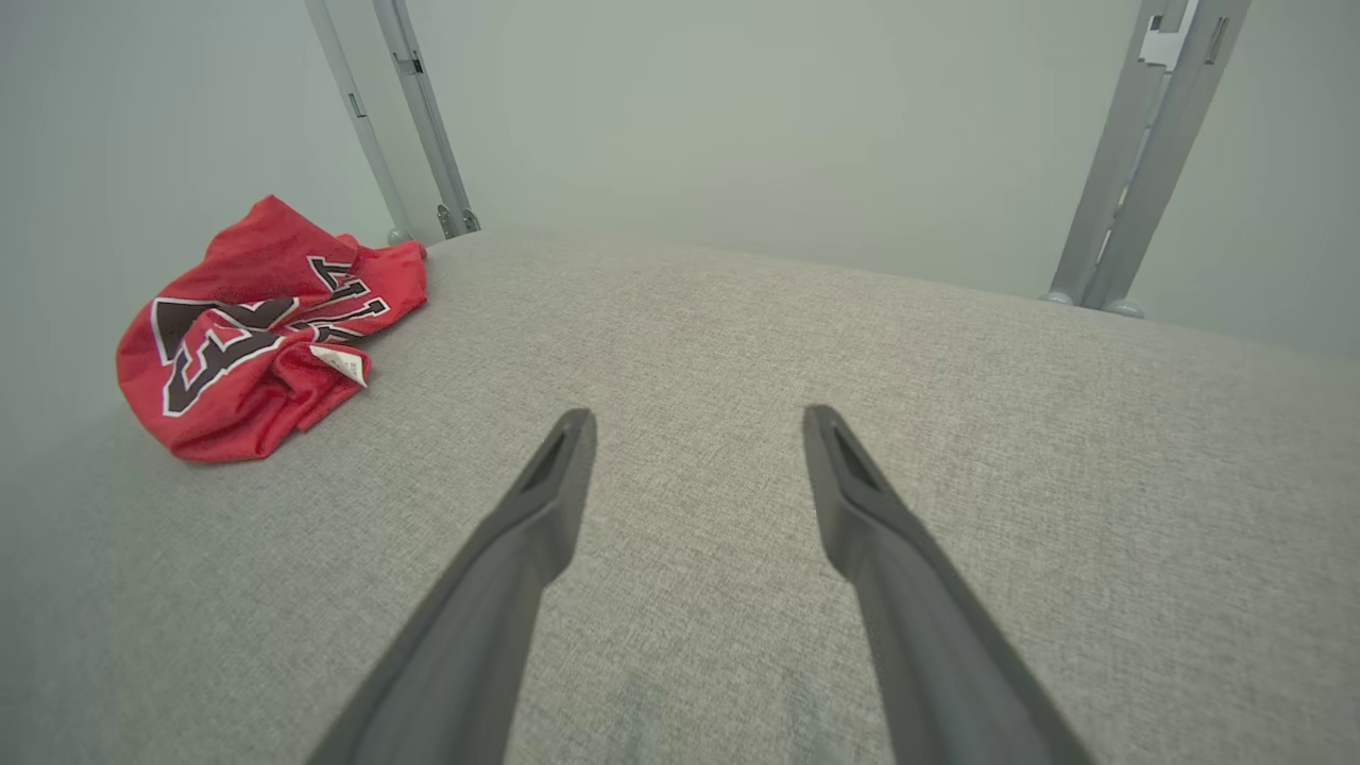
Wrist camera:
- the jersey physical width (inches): 4.5
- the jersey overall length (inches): 6.3
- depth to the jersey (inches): 10.7
